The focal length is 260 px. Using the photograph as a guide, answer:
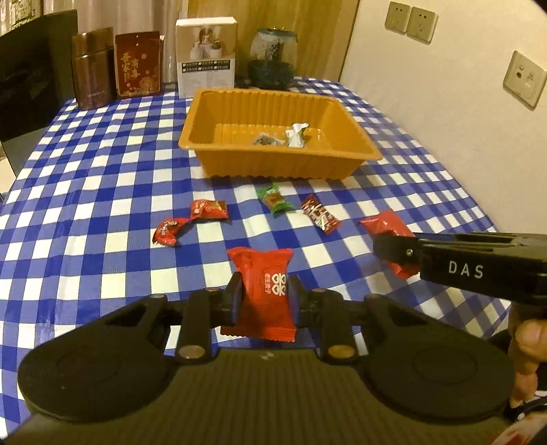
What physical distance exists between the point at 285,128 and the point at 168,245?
0.320 meters

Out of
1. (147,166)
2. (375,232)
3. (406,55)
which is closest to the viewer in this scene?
(375,232)

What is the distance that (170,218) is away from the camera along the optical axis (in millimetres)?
285

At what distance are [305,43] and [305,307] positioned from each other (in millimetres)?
772

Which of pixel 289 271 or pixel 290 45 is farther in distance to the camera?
pixel 290 45

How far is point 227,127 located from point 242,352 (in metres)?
0.437

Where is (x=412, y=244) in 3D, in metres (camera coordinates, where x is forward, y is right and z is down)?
(0.148, 0.096, 0.019)

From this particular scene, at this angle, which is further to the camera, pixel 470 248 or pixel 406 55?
pixel 406 55

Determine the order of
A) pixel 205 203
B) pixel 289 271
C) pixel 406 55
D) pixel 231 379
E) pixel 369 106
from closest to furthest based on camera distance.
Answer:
pixel 231 379 → pixel 289 271 → pixel 205 203 → pixel 406 55 → pixel 369 106

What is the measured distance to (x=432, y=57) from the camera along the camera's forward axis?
40.9cm

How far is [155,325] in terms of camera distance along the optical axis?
0.072 metres

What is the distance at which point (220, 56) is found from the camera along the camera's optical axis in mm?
477

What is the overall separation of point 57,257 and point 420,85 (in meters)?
0.753

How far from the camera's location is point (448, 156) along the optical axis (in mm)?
456

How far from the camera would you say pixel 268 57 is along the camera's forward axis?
0.531m

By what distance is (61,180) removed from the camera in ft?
0.971

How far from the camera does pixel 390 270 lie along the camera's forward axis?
10.59 inches

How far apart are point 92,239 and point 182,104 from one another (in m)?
0.372

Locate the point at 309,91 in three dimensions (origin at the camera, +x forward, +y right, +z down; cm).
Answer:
(63.6, 11.8, -34.2)

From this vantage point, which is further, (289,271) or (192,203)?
(192,203)

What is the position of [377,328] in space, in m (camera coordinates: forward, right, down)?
(0.071, 0.036, 0.036)

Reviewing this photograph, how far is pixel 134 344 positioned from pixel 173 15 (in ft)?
4.953

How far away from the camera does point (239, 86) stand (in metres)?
0.598
